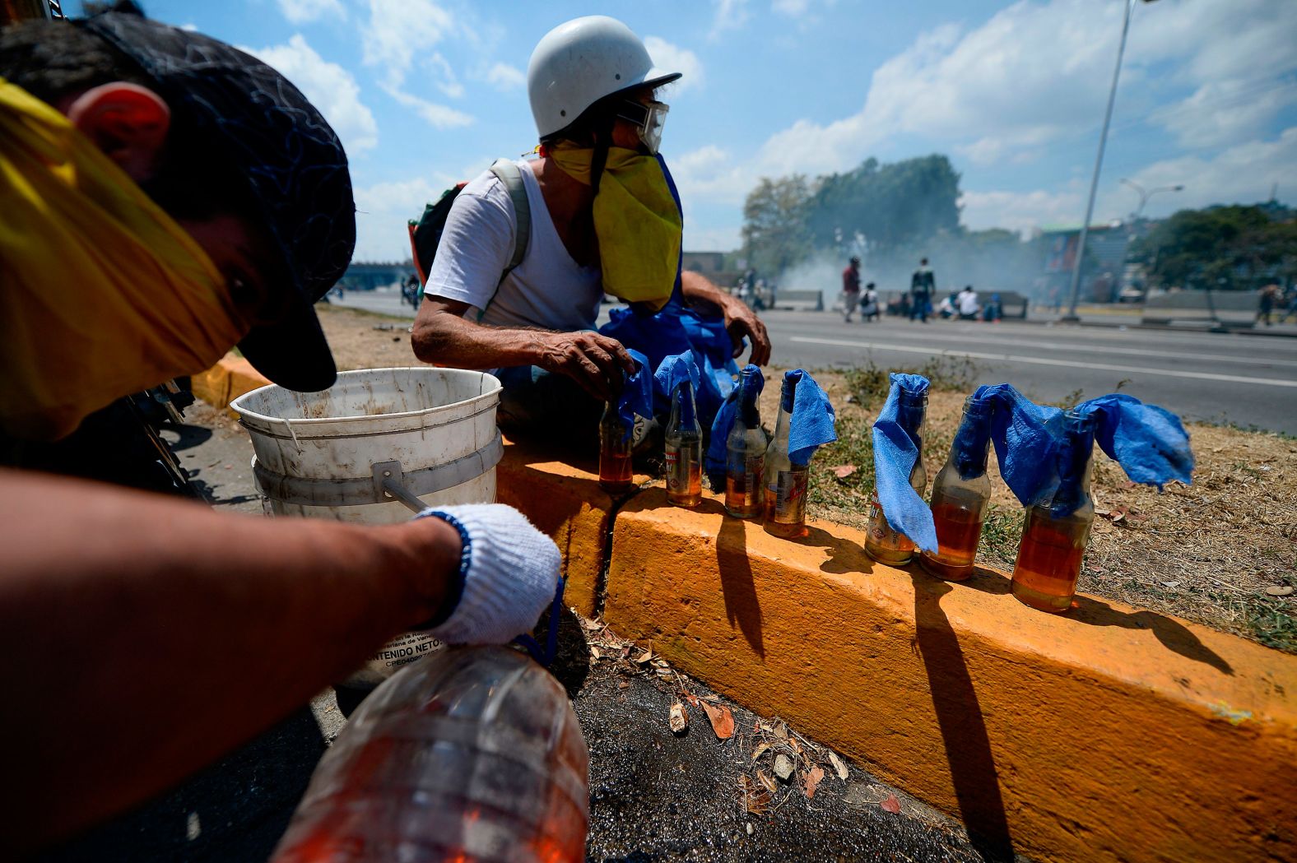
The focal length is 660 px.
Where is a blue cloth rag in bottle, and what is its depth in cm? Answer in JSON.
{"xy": [1114, 436], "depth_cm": 66.5}
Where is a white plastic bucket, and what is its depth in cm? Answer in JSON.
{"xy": [375, 455], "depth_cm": 76.6}
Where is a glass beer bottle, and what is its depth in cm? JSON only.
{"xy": [1058, 525], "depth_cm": 70.8}
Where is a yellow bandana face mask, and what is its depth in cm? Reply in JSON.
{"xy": [630, 222], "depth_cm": 115.8}
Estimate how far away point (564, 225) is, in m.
1.223
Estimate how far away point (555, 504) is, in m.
1.084
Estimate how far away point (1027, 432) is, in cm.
71.6
